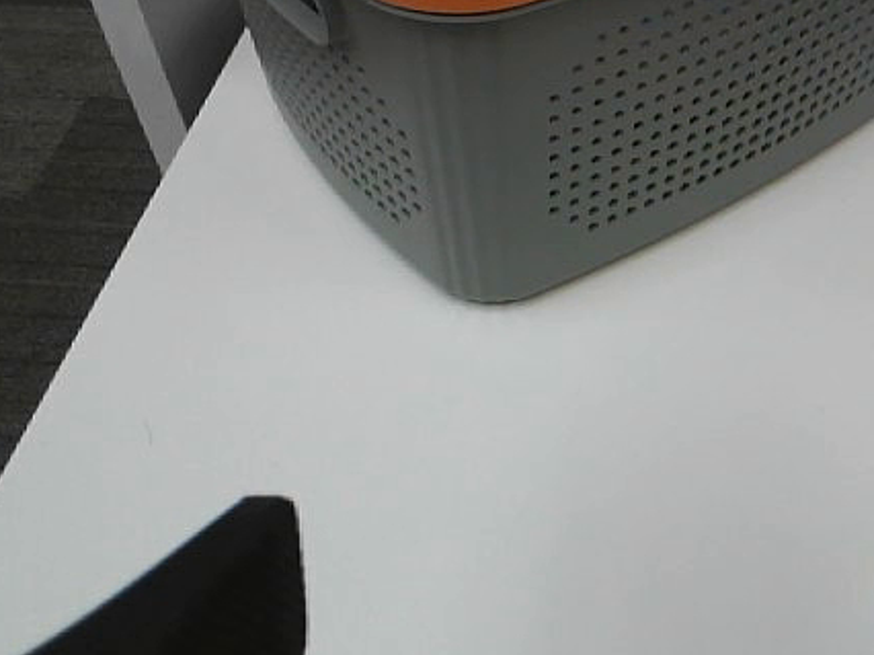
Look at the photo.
Q1. remaining end effector advance to the grey basket @ column 616, row 116 in m? A rough figure will do. Number only.
A1. 0.32

Q2. Checking alignment with the grey basket @ column 616, row 116: does the arm go left or right?
A2. right

